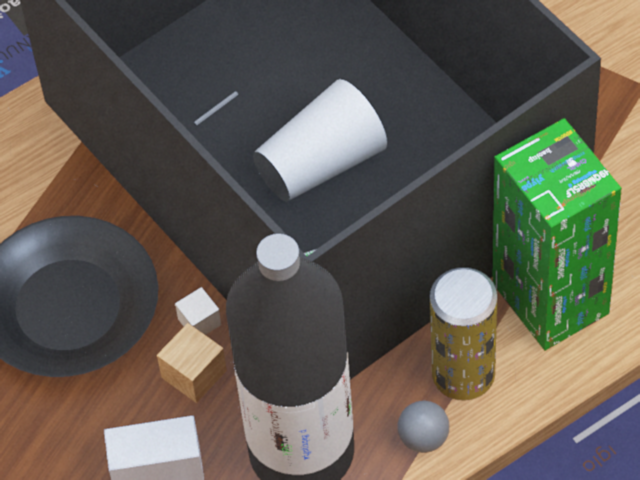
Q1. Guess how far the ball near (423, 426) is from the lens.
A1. 2.06 m.

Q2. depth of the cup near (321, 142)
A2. 2.18 m.

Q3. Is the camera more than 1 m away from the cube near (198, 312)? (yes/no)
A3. Yes.

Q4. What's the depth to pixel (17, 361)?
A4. 2.14 m.

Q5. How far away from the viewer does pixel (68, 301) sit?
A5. 2.18 m.

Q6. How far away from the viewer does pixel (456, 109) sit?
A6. 2.27 m.

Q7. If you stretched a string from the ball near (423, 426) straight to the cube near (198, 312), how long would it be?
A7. 0.22 m.

